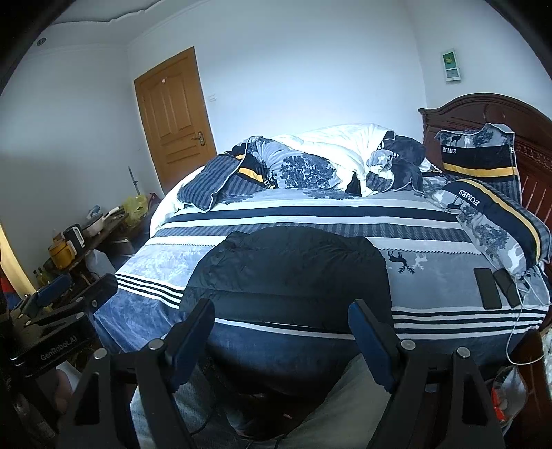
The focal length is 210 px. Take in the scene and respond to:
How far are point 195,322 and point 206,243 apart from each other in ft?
2.704

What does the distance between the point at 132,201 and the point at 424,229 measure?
2.206 m

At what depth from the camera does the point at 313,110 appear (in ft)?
6.160

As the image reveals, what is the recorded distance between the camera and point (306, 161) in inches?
44.92

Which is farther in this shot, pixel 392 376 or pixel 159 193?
pixel 159 193

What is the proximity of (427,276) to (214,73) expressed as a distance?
2.594 m

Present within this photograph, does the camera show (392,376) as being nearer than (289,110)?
Yes

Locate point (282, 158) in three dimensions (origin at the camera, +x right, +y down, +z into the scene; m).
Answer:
(0.020, -0.510, 1.203)

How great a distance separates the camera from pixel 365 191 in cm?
101.1

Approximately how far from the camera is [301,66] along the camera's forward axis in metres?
1.605

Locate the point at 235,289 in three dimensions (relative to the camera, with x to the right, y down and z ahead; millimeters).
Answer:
(-108, 113, 502)

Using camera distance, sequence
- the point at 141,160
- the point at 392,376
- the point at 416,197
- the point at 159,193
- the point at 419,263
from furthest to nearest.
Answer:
the point at 159,193
the point at 141,160
the point at 416,197
the point at 419,263
the point at 392,376

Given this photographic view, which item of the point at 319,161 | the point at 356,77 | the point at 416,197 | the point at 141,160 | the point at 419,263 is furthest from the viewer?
the point at 141,160

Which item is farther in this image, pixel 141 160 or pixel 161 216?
pixel 141 160

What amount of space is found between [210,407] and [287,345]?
0.230m

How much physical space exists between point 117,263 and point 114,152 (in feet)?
4.330

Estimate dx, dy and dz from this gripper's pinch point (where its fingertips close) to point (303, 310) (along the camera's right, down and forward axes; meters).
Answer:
(0.052, 0.113, 0.324)

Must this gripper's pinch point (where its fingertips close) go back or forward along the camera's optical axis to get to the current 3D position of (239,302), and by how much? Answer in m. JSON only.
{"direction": "forward", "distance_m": 0.358}

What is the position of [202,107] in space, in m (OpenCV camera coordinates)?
(-0.892, -1.564, 1.977)

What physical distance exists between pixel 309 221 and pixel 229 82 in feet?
6.574

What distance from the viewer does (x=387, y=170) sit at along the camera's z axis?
98.5cm

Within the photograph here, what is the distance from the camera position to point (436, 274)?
504 mm

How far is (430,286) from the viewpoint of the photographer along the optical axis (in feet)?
1.568

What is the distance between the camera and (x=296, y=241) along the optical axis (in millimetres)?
571

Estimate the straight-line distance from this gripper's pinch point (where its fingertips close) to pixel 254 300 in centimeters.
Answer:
36.6

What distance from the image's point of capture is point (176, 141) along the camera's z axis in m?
2.246

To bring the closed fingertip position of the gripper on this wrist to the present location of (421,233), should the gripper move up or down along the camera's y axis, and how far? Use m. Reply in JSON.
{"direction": "up", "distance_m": 0.074}
